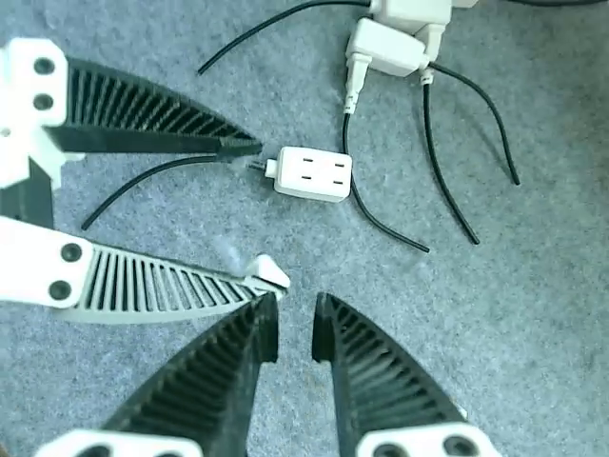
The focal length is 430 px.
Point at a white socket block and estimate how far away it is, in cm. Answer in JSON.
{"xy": [312, 173], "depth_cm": 28.2}
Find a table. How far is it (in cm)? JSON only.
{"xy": [533, 285], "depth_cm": 34.8}
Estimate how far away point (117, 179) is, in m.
0.272
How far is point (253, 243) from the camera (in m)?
0.292
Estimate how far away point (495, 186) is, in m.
0.342
